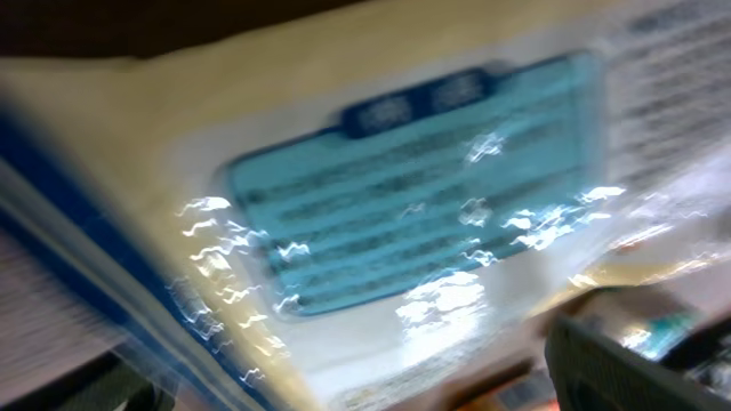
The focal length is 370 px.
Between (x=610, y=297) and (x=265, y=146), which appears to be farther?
(x=610, y=297)

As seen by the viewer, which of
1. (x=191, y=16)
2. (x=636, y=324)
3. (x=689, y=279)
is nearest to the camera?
(x=191, y=16)

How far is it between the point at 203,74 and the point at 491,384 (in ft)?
0.798

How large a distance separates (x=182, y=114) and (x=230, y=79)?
1.1cm

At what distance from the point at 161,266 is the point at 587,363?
95mm

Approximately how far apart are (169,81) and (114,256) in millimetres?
40

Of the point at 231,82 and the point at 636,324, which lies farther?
the point at 636,324

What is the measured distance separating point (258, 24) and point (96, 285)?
6.4 centimetres

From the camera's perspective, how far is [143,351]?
0.258 ft

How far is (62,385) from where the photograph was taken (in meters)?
0.062

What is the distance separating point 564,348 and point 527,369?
0.186 m

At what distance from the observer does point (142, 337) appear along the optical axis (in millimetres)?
91

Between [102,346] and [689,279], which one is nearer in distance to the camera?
[102,346]

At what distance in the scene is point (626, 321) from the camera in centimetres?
18.8

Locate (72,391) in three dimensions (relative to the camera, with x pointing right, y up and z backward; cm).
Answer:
(-4.9, -3.1, -6.2)

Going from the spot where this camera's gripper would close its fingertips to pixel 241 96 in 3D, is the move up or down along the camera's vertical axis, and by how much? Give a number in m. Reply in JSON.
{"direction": "up", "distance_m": 0.054}

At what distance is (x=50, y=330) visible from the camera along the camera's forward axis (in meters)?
0.080

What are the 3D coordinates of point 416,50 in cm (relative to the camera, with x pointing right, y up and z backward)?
(1.0, 3.1, -7.4)

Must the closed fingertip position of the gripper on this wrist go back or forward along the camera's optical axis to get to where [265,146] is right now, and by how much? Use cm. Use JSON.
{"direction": "back", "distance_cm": 2.1}

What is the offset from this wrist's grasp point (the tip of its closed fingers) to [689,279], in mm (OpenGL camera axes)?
(237, -20, -173)

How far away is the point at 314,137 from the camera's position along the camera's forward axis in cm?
7.7

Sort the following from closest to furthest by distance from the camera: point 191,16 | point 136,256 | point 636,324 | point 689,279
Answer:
point 191,16 < point 136,256 < point 636,324 < point 689,279

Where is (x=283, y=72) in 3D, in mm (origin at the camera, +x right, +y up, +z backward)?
(-15, 24, -67)

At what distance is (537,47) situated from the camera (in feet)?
0.277

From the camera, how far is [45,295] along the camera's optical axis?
75mm

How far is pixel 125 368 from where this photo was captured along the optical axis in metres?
0.073

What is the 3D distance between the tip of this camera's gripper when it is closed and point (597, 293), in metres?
0.168
